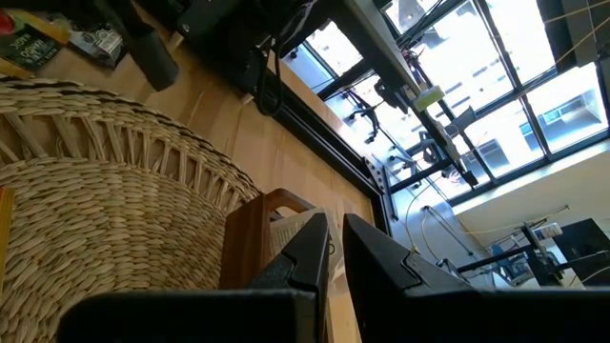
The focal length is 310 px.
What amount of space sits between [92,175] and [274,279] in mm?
213

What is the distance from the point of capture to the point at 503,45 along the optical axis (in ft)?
10.93

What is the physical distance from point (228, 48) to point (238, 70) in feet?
0.10

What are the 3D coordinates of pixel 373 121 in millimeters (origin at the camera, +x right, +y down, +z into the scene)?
(742, -622, 3767)

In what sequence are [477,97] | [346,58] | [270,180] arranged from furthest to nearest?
[477,97] → [346,58] → [270,180]

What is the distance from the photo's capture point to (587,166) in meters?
3.65

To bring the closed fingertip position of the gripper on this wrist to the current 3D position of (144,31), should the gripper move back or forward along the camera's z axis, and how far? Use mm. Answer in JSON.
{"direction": "forward", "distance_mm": 71}

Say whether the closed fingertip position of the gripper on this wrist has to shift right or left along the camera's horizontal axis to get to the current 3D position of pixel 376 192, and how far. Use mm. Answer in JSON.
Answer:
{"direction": "right", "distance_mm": 112}

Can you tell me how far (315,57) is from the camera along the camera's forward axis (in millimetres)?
3053

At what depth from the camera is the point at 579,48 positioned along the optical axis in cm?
305.9

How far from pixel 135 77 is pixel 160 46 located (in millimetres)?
132

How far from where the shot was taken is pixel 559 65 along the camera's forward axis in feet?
10.53

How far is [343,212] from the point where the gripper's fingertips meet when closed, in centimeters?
38.8

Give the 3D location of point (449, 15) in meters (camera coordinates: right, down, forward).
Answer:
(1.463, -1.674, 3.269)

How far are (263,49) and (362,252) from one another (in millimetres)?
415

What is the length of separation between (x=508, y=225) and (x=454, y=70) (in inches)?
87.86

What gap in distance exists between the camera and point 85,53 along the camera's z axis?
25.9cm

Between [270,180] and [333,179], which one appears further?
[333,179]

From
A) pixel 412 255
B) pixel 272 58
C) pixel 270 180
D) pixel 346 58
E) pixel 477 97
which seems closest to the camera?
pixel 412 255

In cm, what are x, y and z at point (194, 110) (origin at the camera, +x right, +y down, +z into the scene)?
(-12.8, -6.8, 33.5)

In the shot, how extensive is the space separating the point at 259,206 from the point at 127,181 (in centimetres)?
10.4

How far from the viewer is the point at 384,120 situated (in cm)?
384.9

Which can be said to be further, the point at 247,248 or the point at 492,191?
the point at 492,191

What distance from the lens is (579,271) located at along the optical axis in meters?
2.58

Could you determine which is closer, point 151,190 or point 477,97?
point 151,190

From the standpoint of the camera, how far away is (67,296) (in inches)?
6.79

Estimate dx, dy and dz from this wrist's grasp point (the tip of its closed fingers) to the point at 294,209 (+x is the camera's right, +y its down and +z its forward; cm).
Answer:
(-2.6, 1.4, 16.9)
